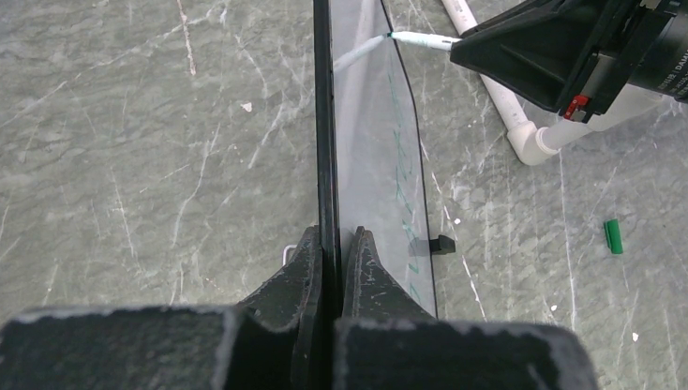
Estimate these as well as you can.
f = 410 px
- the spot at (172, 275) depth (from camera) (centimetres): 37.5
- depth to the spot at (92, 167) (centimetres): 38.9
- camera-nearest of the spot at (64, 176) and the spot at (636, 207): spot at (64, 176)
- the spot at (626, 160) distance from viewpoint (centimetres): 51.4
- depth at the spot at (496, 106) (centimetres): 48.9
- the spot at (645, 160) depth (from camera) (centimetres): 52.0
